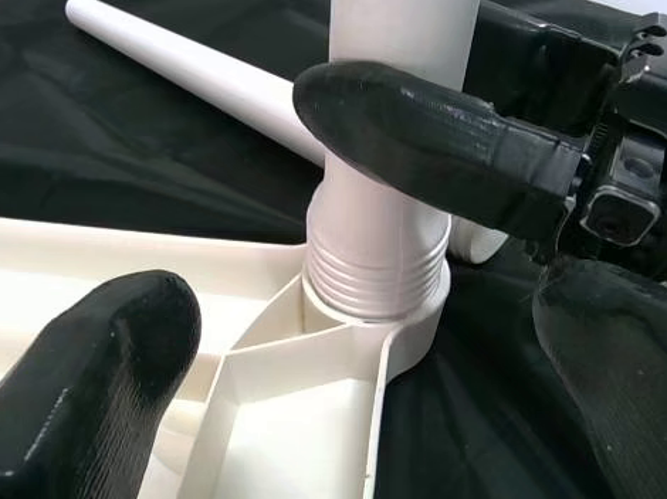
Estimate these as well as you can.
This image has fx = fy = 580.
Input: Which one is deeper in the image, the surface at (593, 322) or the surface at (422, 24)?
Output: surface at (422, 24)
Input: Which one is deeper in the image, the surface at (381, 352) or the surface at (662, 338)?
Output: surface at (381, 352)
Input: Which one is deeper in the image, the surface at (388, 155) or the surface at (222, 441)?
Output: surface at (222, 441)
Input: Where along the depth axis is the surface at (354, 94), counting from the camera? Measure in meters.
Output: 0.115
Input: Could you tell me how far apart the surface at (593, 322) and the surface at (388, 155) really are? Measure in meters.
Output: 0.050
